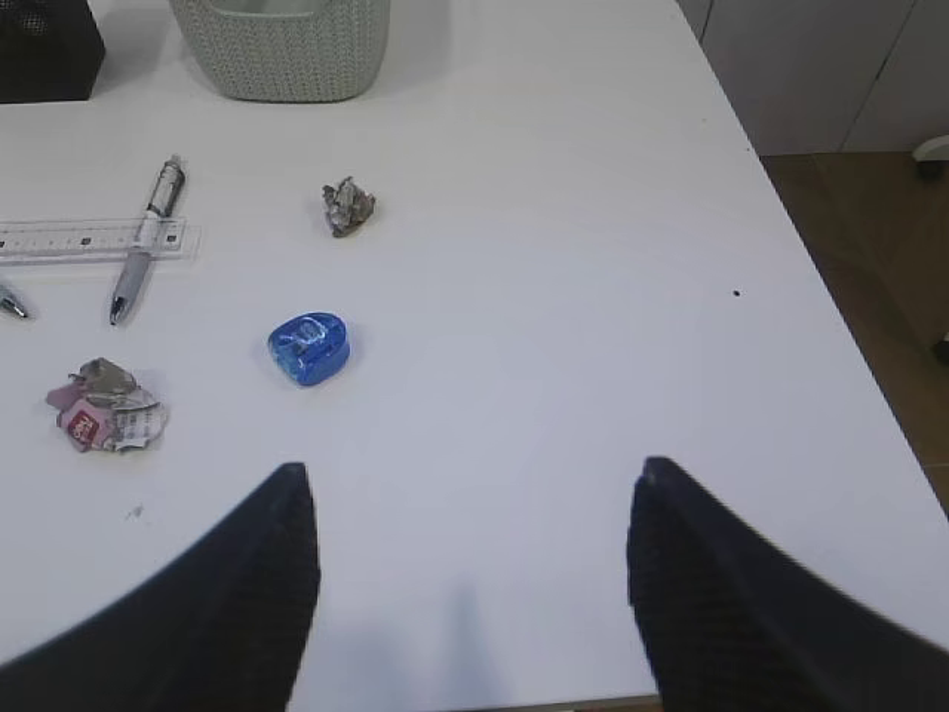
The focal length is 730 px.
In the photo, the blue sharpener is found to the left of the gripper.
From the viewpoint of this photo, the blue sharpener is 387mm away.
